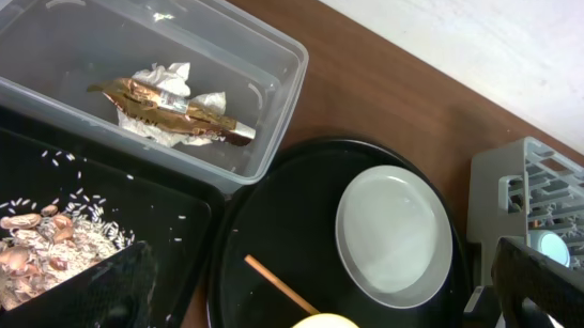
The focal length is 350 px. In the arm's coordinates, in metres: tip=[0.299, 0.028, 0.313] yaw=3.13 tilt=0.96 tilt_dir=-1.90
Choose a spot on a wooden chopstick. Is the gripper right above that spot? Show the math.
Wooden chopstick: pixel (257, 265)
Going straight down, the gripper lands at: (198, 286)
Offset right in the picture ≈ 0.062 m
Offset up in the picture ≈ 0.025 m
Picture right, in the arm's axes = (cos(yaw), sin(yaw)) = (cos(3.13), sin(3.13)) = (-1.000, 0.012)
Picture up, in the arm's axes = (-sin(yaw), cos(yaw)) = (-0.012, -1.000)
Move = offset right × picture right + offset up × picture up = 0.062 × (-1.000, 0.012) + 0.025 × (-0.012, -1.000) = (-0.062, -0.024) m
Goal = tip + move = (0.299, 0.028) + (-0.062, -0.024) = (0.237, 0.004) m
Distance to move = √((-0.062)² + (-0.024)²) = 0.066 m
Lined up (within 0.02 m)? 0.066 ≥ 0.02, so no
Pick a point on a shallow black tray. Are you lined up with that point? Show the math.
Shallow black tray: pixel (278, 224)
Going straight down, the gripper lands at: (198, 286)
Offset right in the picture ≈ 0.084 m
Offset up in the picture ≈ 0.073 m
Picture right, in the arm's axes = (cos(yaw), sin(yaw)) = (cos(3.13), sin(3.13)) = (-1.000, 0.012)
Picture up, in the arm's axes = (-sin(yaw), cos(yaw)) = (-0.012, -1.000)
Move = offset right × picture right + offset up × picture up = 0.084 × (-1.000, 0.012) + 0.073 × (-0.012, -1.000) = (-0.085, -0.072) m
Goal = tip + move = (0.299, 0.028) + (-0.085, -0.072) = (0.214, -0.044) m
Distance to move = √((-0.085)² + (-0.072)²) = 0.111 m
Lined up (within 0.02 m)? 0.111 ≥ 0.02, so no
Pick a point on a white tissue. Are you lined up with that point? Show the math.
White tissue: pixel (167, 78)
Going straight down, the gripper lands at: (198, 286)
Offset right in the picture ≈ -0.071 m
Offset up in the picture ≈ 0.209 m
Picture right, in the arm's axes = (cos(yaw), sin(yaw)) = (cos(3.13), sin(3.13)) = (-1.000, 0.012)
Picture up, in the arm's axes = (-sin(yaw), cos(yaw)) = (-0.012, -1.000)
Move = offset right × picture right + offset up × picture up = -0.071 × (-1.000, 0.012) + 0.209 × (-0.012, -1.000) = (0.068, -0.210) m
Goal = tip + move = (0.299, 0.028) + (0.068, -0.210) = (0.367, -0.182) m
Distance to move = √(0.068² + (-0.210)²) = 0.221 m
Lined up (within 0.02 m)? 0.221 ≥ 0.02, so no
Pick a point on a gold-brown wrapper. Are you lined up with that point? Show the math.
Gold-brown wrapper: pixel (148, 104)
Going straight down, the gripper lands at: (198, 286)
Offset right in the picture ≈ -0.083 m
Offset up in the picture ≈ 0.174 m
Picture right, in the arm's axes = (cos(yaw), sin(yaw)) = (cos(3.13), sin(3.13)) = (-1.000, 0.012)
Picture up, in the arm's axes = (-sin(yaw), cos(yaw)) = (-0.012, -1.000)
Move = offset right × picture right + offset up × picture up = -0.083 × (-1.000, 0.012) + 0.174 × (-0.012, -1.000) = (0.081, -0.175) m
Goal = tip + move = (0.299, 0.028) + (0.081, -0.175) = (0.380, -0.147) m
Distance to move = √(0.081² + (-0.175)²) = 0.193 m
Lined up (within 0.02 m)? 0.193 ≥ 0.02, so no
